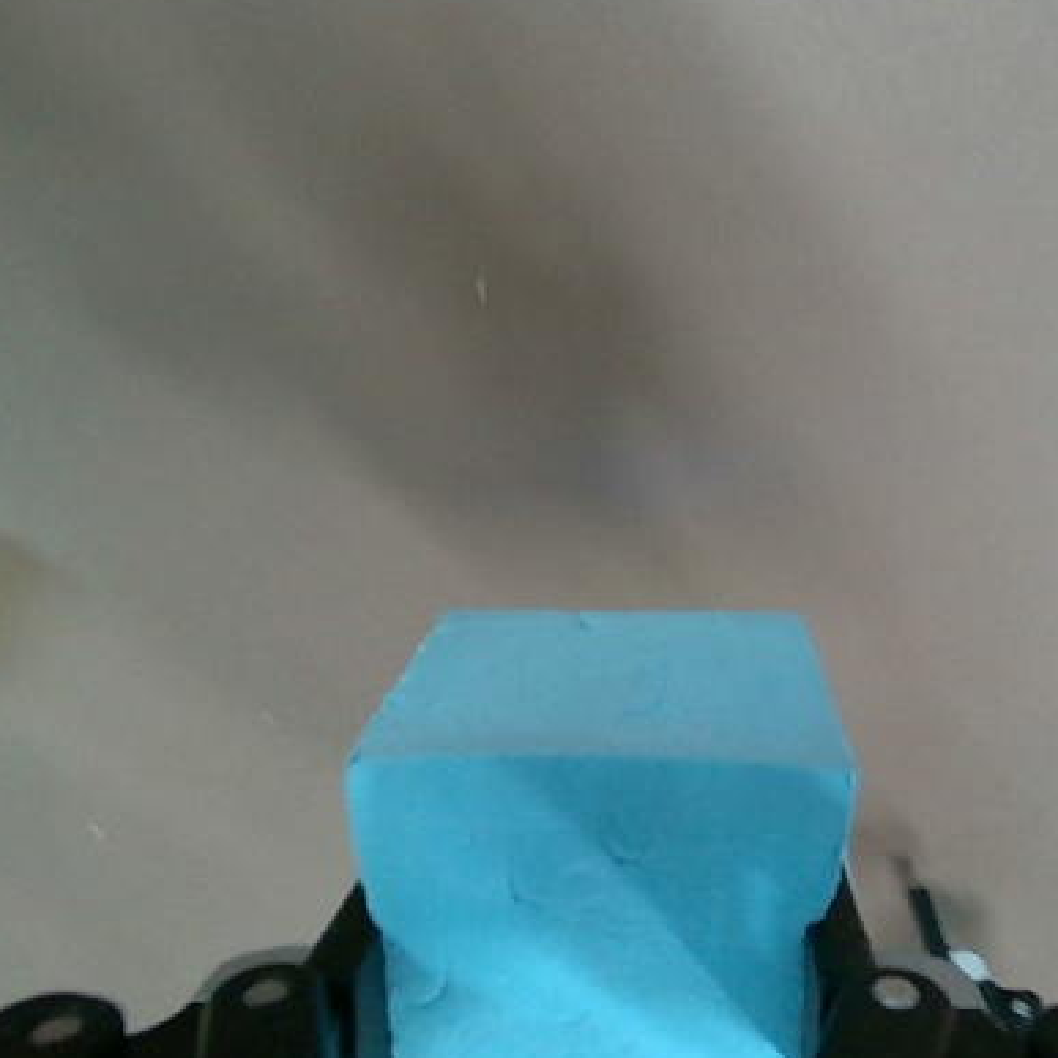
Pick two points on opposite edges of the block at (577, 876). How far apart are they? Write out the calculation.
Physical span ≈ 5.5 cm
Edges: (362, 876), (837, 876)
Apparent span = 837 - 362 = 475 px
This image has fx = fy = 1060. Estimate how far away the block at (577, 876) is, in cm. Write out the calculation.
Distance = focal length * physical span / apparent span = 1060 * 5.5 / 475 = 12.3 cm
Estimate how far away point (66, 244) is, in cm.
28.1
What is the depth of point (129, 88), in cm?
26.0
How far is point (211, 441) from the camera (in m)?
0.315
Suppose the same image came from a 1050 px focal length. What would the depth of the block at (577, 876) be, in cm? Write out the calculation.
Distance = focal length * physical span / apparent span = 1050 * 5.5 / 475 = 12.2 cm
